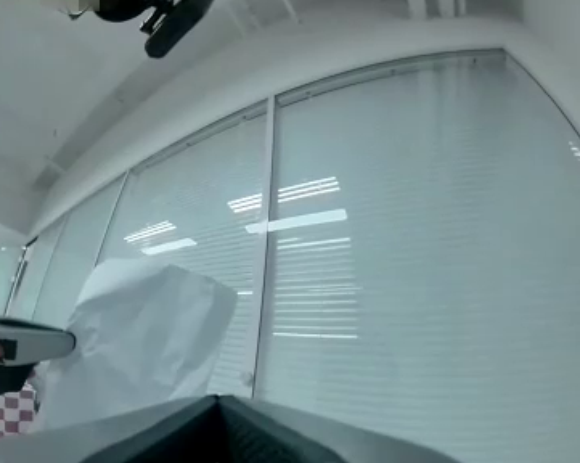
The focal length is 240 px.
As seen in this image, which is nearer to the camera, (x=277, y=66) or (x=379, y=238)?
(x=379, y=238)

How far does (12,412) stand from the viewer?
0.495m

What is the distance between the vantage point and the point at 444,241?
0.581m

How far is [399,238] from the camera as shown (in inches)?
24.61

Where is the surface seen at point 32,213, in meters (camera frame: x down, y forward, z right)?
(-0.439, 2.197, -3.458)

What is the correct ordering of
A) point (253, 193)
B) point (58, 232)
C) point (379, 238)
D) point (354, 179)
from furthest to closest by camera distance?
point (58, 232), point (253, 193), point (354, 179), point (379, 238)

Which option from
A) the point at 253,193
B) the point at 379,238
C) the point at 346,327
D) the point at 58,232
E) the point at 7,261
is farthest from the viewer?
the point at 7,261

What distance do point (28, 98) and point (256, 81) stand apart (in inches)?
93.12

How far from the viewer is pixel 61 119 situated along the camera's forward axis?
1727 mm

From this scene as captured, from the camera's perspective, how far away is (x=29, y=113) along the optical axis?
152.9 centimetres

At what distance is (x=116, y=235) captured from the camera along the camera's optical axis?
1076mm

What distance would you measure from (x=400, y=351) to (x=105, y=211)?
1.645 m

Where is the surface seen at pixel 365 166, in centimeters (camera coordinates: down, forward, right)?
(-19.9, 76.4, 23.2)

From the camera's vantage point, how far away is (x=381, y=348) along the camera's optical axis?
51.4 cm

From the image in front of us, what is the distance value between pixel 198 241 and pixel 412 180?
709 millimetres

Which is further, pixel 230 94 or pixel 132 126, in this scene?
pixel 132 126

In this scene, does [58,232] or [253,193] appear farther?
[58,232]

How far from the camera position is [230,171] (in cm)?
95.9

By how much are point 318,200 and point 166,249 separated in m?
0.608

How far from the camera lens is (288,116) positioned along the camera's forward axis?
39.87 inches

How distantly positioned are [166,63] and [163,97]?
314 mm

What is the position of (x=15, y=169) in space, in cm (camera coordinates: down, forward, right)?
(-109.1, 200.7, -361.9)

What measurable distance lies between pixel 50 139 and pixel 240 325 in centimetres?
307.8
